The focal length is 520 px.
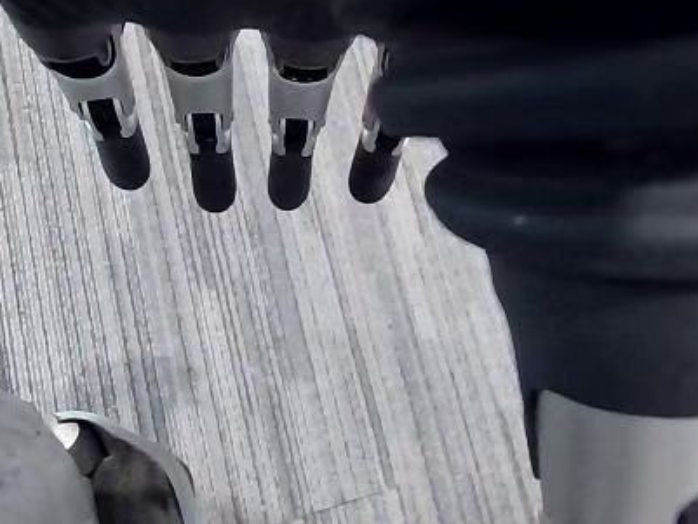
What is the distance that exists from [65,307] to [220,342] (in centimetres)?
12.0

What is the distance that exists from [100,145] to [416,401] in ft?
1.37

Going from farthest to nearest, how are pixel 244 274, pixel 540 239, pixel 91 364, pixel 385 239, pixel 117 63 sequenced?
pixel 385 239
pixel 244 274
pixel 91 364
pixel 117 63
pixel 540 239

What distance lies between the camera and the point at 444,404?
517mm

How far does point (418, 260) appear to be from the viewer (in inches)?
21.73

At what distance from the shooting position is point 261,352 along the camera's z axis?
1.460ft

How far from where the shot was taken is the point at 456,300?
0.56m

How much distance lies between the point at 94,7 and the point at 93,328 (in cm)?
36.5

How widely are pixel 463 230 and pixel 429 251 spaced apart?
0.50 metres

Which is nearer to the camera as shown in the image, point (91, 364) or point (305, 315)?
point (91, 364)

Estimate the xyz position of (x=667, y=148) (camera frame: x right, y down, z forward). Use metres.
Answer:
(0.027, -0.010, 0.048)

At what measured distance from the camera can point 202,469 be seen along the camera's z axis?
0.40 metres

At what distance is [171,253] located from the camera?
433 millimetres

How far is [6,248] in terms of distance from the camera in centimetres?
37.6

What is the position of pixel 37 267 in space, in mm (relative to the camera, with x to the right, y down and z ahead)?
(-233, 4, 382)

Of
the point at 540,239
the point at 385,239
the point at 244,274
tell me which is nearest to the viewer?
the point at 540,239

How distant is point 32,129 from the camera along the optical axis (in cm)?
40.7

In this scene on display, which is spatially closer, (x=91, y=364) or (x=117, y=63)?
(x=117, y=63)

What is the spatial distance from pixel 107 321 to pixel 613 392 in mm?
396

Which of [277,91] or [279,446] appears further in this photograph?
[279,446]

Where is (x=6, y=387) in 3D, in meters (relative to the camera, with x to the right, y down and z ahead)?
(-0.239, 0.087, 0.352)

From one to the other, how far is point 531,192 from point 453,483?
1.631 ft

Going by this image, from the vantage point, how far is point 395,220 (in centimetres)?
55.3
